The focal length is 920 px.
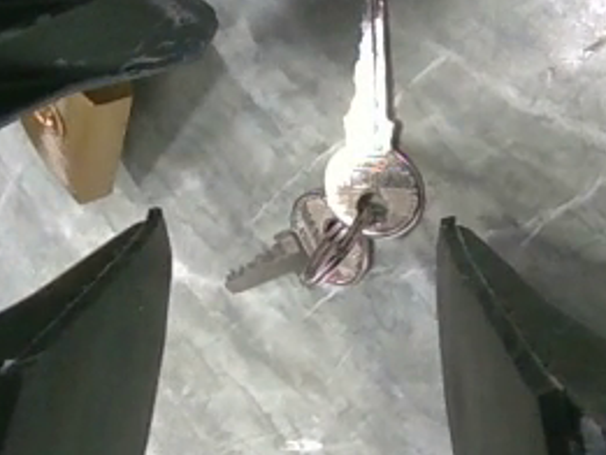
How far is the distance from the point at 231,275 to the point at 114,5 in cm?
7.9

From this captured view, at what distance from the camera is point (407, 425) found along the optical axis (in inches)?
7.22

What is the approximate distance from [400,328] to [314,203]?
0.097 feet

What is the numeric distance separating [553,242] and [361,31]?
0.166 feet

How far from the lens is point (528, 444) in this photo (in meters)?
0.085

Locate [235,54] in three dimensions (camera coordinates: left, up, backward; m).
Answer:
(0.014, 0.036, -0.187)

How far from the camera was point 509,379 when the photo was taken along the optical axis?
3.65 inches

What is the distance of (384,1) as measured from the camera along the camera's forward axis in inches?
6.20

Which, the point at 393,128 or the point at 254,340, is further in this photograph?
the point at 254,340

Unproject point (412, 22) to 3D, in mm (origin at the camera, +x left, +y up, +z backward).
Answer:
(-19, 36, -156)

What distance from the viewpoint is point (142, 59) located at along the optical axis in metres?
0.162

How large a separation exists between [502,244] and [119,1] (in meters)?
0.075

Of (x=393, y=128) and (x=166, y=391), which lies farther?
(x=166, y=391)

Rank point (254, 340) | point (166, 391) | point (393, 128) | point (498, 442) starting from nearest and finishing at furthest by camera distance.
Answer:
1. point (498, 442)
2. point (393, 128)
3. point (254, 340)
4. point (166, 391)

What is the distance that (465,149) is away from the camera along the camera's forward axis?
0.156m

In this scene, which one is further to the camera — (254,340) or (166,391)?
(166,391)

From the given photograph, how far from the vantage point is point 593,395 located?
0.264 ft

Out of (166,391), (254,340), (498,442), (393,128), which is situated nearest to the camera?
(498,442)

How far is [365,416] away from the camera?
191 mm

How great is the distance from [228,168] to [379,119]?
0.045 meters

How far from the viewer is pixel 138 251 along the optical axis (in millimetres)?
131

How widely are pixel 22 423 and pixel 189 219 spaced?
0.416ft

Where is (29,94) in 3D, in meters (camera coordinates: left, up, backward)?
(0.045, 0.022, -0.151)
